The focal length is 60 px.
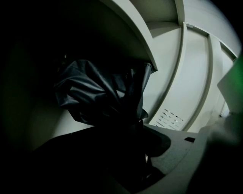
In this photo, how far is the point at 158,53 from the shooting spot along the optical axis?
13.8 cm

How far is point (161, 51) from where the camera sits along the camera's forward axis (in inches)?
5.21
